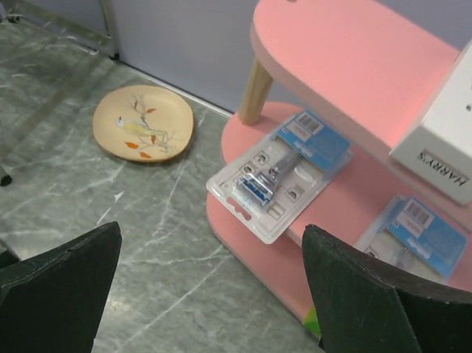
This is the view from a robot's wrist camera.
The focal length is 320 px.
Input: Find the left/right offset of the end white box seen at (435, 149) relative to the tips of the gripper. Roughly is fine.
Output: right: 14 centimetres
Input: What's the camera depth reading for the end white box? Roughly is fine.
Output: approx. 19 centimetres
